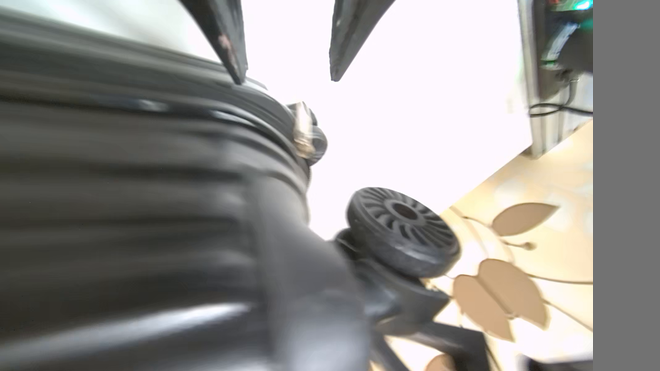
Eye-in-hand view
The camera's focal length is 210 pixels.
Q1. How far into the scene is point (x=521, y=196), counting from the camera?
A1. 19.3 inches

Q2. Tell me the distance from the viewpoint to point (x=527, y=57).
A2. 11.0 inches

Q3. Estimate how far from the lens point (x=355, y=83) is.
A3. 9.2 inches

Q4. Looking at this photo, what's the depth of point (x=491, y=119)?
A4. 13.8 inches

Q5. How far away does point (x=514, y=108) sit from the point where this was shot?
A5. 13.8 inches

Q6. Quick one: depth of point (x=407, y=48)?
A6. 8.8 inches

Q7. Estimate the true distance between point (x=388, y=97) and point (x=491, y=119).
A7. 9.3 inches

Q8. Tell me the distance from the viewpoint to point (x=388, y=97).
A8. 10.1 inches

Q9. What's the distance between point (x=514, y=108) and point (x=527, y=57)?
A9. 3.9 inches

